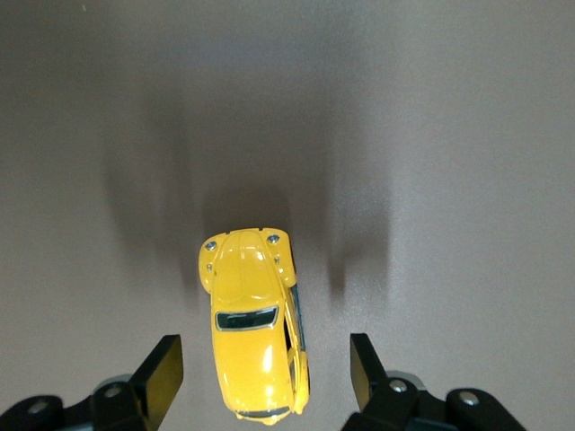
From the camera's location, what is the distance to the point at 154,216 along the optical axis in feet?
0.61

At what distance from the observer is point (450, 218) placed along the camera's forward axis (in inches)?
7.00

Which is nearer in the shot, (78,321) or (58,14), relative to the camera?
(58,14)

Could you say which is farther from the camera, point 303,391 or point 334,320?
point 334,320

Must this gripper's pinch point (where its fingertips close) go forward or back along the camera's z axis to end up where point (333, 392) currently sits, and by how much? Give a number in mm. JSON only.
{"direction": "forward", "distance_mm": 32}

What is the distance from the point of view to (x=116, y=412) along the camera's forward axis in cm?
9.6

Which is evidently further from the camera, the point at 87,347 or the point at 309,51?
the point at 87,347

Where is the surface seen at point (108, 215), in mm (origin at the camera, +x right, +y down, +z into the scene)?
(-98, -1, 187)

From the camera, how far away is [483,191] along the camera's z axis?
175 millimetres

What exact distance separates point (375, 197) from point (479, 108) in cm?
6.6

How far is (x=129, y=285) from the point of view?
19.3cm

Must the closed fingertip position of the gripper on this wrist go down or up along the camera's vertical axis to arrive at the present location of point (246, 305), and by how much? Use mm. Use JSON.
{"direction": "up", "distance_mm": 21}

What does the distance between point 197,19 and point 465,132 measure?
14.4 cm

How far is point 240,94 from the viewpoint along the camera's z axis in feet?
0.57

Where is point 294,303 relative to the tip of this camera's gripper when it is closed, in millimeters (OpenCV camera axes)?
(13, -17, 6)

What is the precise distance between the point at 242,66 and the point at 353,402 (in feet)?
0.63

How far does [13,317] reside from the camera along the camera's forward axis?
0.653 ft

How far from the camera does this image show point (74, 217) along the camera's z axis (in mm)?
189

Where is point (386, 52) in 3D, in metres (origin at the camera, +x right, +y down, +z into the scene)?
(0.047, -0.080, 0.168)

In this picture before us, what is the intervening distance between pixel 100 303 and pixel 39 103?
0.11 meters

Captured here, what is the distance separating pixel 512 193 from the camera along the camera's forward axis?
17.4cm

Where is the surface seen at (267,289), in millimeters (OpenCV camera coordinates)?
(-10, 32, 153)

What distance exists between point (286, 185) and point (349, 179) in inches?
1.29

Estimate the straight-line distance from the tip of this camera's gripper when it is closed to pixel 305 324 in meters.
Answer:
0.03
